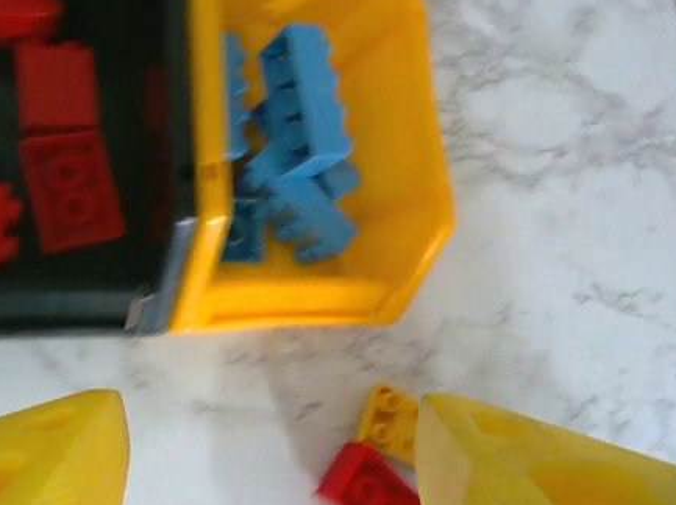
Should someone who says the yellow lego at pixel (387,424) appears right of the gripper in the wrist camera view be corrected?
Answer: no
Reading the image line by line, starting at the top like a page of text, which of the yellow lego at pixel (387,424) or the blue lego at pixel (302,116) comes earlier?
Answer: the blue lego
